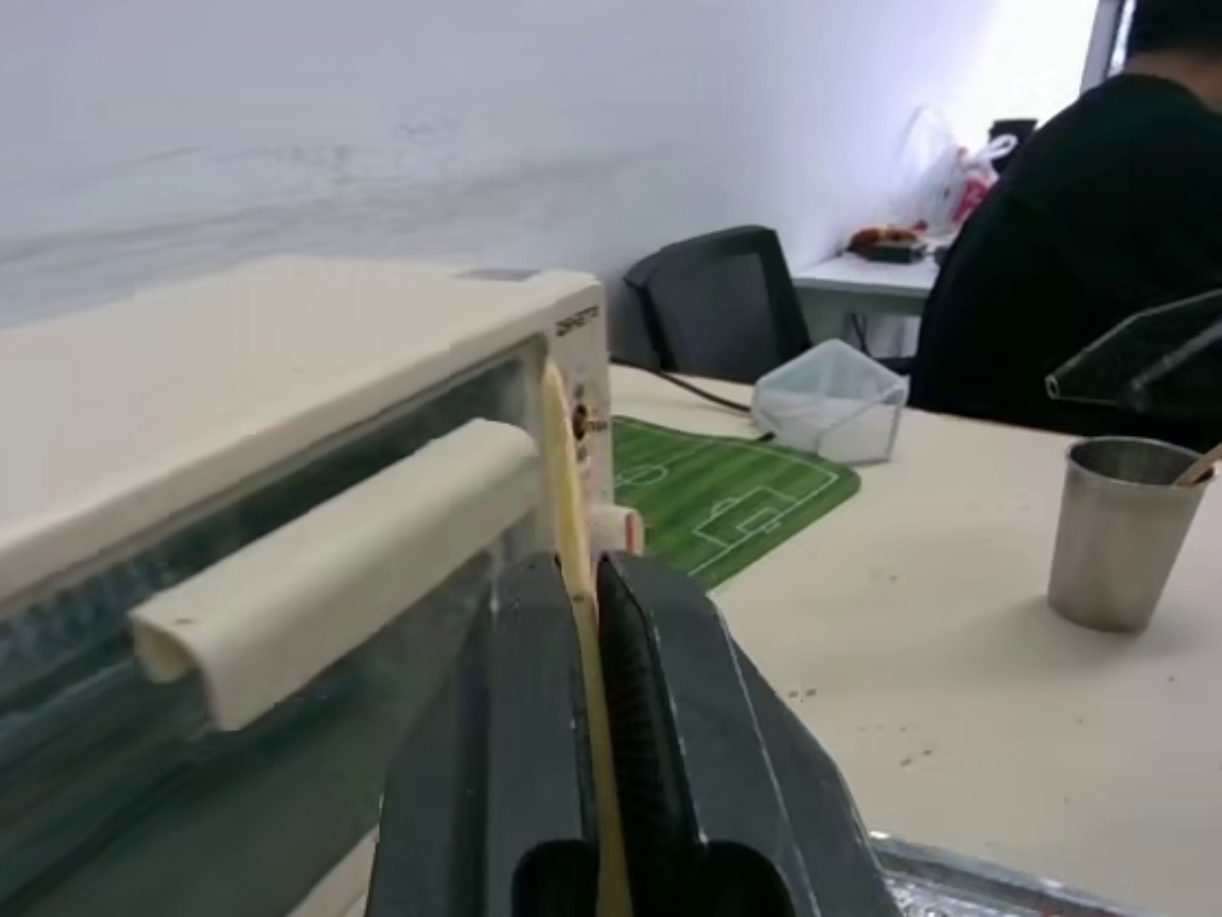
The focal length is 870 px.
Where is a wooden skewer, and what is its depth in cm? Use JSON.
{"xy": [571, 540], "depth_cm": 10.2}
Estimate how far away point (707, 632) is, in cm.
7.5
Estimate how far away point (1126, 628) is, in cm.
42.3
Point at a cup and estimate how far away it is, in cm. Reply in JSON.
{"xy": [1124, 536], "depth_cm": 40.2}
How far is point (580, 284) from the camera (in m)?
0.341
